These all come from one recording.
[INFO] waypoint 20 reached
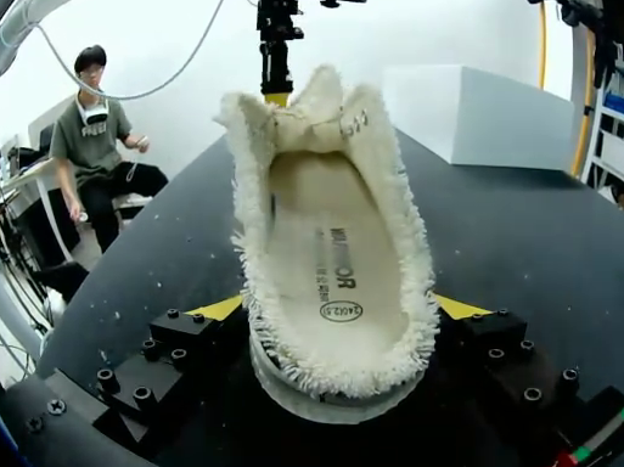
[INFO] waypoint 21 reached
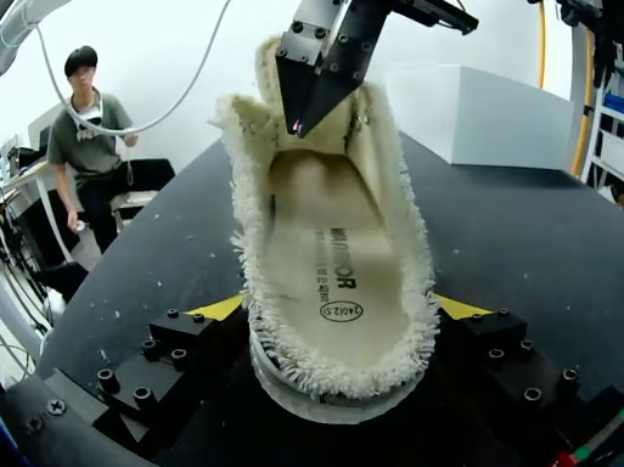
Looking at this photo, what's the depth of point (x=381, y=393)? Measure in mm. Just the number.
68
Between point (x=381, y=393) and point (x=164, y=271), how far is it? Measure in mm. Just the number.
155
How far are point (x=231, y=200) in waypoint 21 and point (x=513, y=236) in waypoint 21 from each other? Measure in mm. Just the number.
262
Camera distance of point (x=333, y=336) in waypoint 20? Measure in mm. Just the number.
94
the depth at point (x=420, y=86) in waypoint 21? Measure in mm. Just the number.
366
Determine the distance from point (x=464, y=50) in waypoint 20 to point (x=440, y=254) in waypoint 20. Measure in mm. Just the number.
1661
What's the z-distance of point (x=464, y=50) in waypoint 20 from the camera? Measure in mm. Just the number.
1070
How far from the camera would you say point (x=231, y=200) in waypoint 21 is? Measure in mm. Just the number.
245
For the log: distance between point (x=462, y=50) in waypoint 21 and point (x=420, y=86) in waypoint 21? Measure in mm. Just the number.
1311
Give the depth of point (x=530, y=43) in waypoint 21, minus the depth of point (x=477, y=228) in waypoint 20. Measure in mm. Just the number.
721
